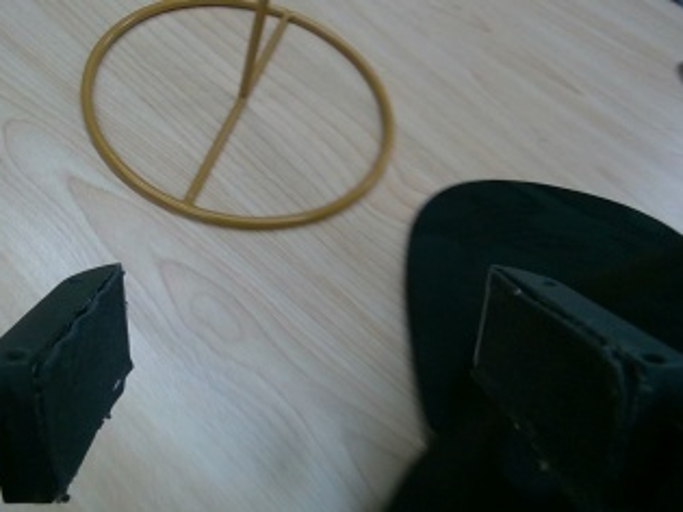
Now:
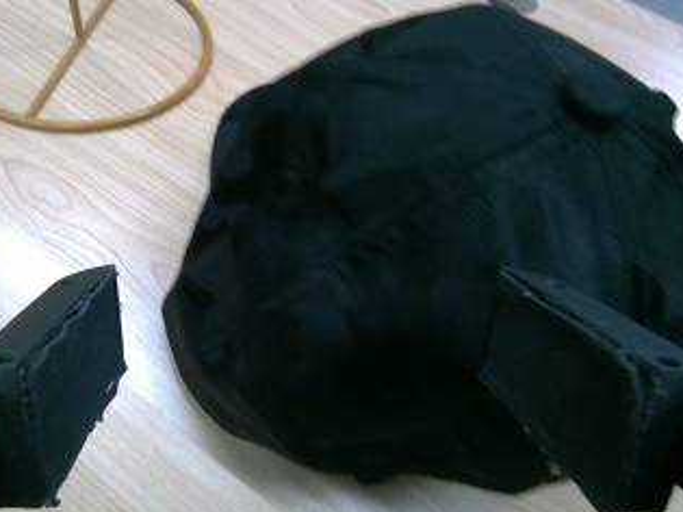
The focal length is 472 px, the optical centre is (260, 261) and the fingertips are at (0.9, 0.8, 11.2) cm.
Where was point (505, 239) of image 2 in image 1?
out of view
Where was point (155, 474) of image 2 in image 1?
out of view
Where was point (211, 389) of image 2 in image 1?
out of view
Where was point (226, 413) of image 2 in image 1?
out of view
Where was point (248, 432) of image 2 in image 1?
out of view
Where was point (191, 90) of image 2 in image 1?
[373, 183]
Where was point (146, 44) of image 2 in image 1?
[316, 111]
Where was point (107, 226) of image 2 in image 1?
[287, 371]
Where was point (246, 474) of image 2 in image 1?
out of view
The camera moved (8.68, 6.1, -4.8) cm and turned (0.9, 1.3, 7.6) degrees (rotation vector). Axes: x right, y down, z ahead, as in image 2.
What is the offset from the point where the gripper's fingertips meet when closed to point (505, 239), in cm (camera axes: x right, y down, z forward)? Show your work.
Match in image 1: out of view, so can't triangulate
Depth ~ 11.0 cm
Right of the camera = (x - centre x) * depth / focal length = (505 - 260) * 11.0 / 472 = 5.7 cm
Down from the camera = (y - centre y) * depth / focal length = (239 - 261) * 11.0 / 472 = -0.5 cm
From the fingertips = (right, down, depth) - fingertips = (5.7, -0.5, 11.0) - (0.9, 0.8, 11.2) = (4.8, -1.3, -0.2) cm
Would the fingertips close on that exact spot? maybe
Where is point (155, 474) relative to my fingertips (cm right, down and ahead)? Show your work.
Match in image 1: out of view, so can't triangulate
Depth ~ 18.0 cm
Right of the camera = (x - centre x) * depth / focal length = (155 - 260) * 18.0 / 472 = -4.0 cm
Down from the camera = (y - centre y) * depth / focal length = (474 - 261) * 18.0 / 472 = 8.1 cm
From the fingertips = (right, down, depth) - fingertips = (-4.0, 8.1, 18.0) - (0.9, 0.8, 11.2) = (-4.9, 7.3, 6.8) cm
Would the fingertips close on that exact spot? no
